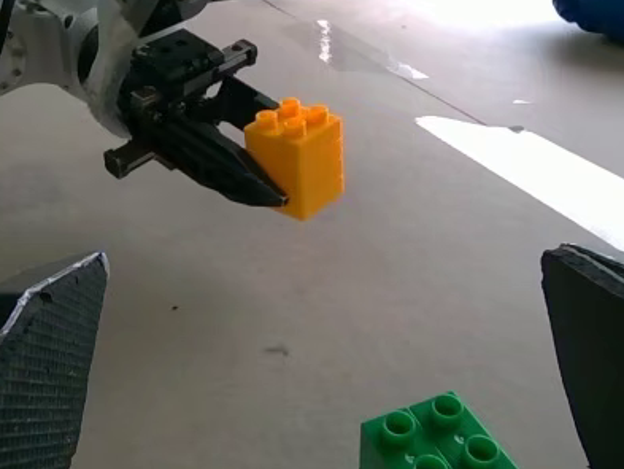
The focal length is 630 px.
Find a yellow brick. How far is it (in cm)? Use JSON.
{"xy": [294, 142], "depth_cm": 26.3}
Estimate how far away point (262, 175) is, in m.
0.28
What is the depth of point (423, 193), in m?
0.35
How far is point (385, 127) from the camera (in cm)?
43.3
